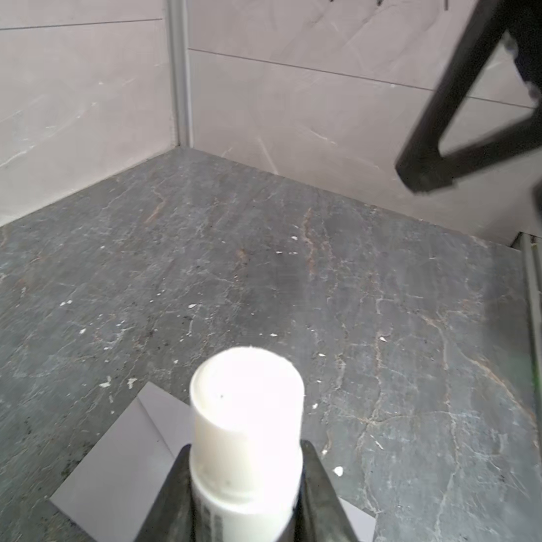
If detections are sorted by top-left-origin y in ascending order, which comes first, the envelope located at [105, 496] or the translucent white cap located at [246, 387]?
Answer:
the translucent white cap
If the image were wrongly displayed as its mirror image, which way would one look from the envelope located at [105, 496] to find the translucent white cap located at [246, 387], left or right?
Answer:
left
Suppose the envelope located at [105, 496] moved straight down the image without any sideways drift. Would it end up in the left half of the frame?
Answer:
yes
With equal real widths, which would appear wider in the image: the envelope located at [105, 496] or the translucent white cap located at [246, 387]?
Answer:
the translucent white cap
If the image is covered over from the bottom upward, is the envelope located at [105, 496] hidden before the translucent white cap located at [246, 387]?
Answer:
yes
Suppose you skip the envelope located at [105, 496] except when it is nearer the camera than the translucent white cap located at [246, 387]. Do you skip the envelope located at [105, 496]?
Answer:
yes
